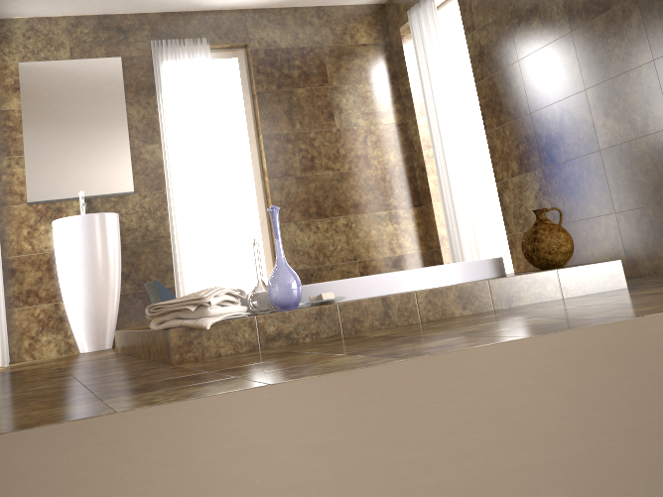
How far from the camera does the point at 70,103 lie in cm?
630

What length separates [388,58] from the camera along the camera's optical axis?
285 inches

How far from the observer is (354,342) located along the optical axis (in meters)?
2.96

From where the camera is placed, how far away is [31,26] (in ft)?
20.5

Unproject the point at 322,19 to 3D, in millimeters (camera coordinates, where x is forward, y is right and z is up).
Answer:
(7061, -71, 1915)

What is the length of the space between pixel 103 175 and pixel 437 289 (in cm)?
352

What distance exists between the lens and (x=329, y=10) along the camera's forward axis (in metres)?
7.09

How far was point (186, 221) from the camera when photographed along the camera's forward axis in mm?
6488

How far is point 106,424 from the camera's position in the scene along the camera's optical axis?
5.60ft

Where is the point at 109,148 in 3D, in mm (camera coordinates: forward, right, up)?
(6378, -1667, 737)

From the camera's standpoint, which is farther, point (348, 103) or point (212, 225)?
point (348, 103)

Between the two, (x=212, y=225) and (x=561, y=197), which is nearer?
(x=561, y=197)

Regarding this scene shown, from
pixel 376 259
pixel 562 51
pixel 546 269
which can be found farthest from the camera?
pixel 376 259

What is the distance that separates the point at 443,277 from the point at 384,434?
8.82ft

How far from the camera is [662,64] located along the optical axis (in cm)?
437

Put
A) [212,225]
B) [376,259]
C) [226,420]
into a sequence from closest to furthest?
[226,420]
[212,225]
[376,259]

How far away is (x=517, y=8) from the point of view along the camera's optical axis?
5446 mm

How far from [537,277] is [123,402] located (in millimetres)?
2192

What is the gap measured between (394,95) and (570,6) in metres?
2.43

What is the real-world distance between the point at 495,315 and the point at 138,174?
3.84 meters

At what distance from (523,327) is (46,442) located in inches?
56.0

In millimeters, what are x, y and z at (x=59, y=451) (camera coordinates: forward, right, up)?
(1427, -429, -312)
